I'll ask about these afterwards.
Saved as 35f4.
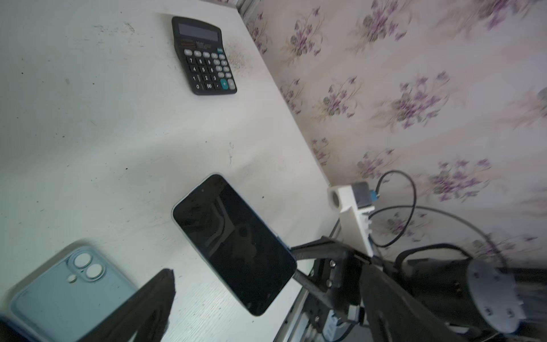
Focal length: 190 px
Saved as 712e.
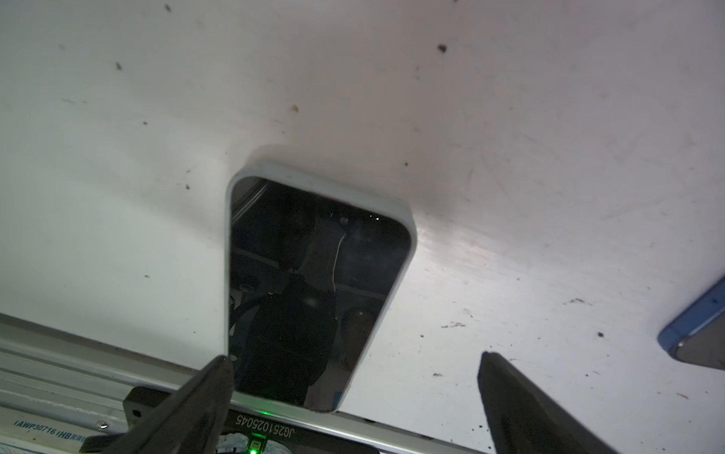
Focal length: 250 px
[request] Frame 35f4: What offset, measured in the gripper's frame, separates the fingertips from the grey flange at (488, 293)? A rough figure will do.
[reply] right by 204 millimetres, down by 88 millimetres and forward by 47 millimetres
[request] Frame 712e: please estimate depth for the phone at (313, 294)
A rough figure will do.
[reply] 115 millimetres
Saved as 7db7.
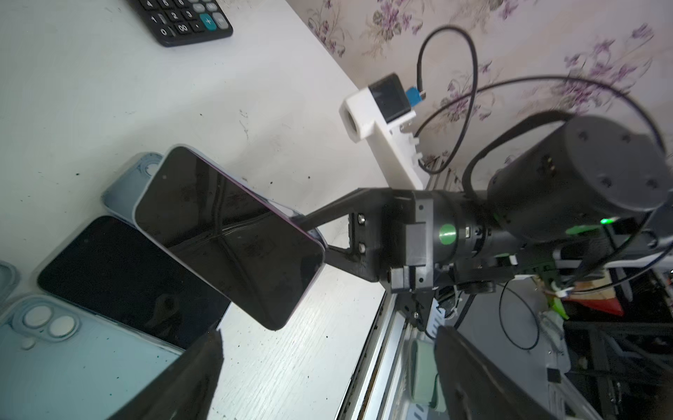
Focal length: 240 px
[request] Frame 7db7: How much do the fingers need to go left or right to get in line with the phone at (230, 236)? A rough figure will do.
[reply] left by 70 millimetres
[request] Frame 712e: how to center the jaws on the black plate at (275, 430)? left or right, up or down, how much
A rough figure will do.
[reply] left by 63 millimetres and down by 137 millimetres
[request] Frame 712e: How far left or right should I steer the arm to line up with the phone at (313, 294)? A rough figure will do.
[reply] left by 19 millimetres
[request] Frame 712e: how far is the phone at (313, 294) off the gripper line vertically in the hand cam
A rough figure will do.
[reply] up by 9 millimetres
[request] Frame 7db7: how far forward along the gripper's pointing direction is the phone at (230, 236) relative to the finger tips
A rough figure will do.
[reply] 80 millimetres
